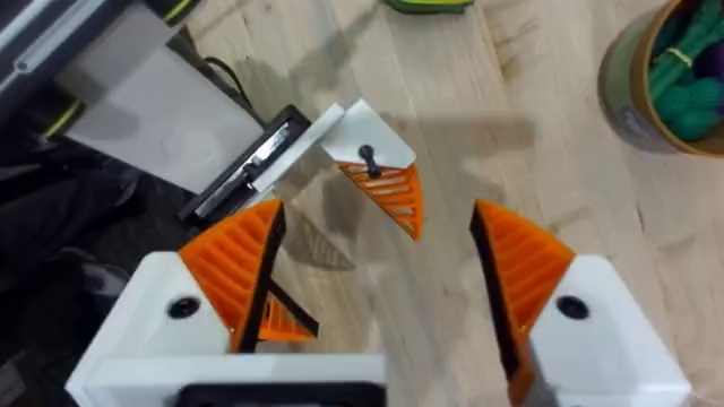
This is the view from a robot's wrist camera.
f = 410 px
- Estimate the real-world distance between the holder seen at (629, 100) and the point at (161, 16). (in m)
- 0.35 metres.
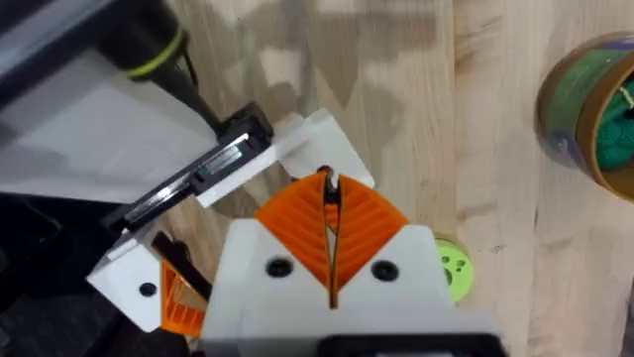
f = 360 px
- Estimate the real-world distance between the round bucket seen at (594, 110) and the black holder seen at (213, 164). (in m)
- 0.29 metres.
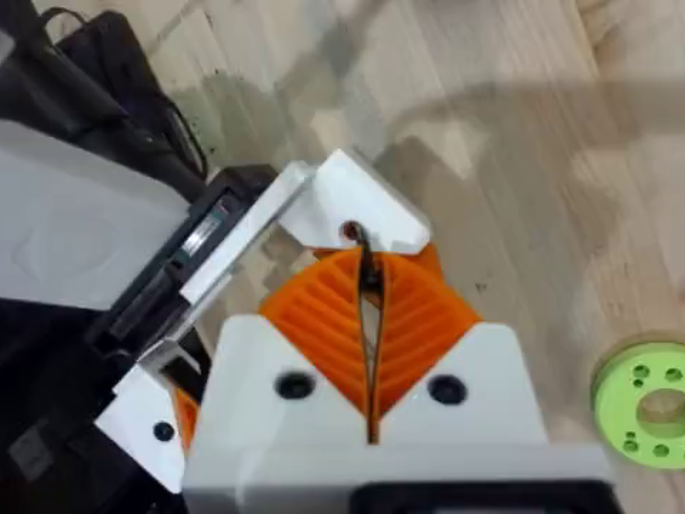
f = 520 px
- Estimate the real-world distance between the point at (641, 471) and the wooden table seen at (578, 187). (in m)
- 0.22 metres.
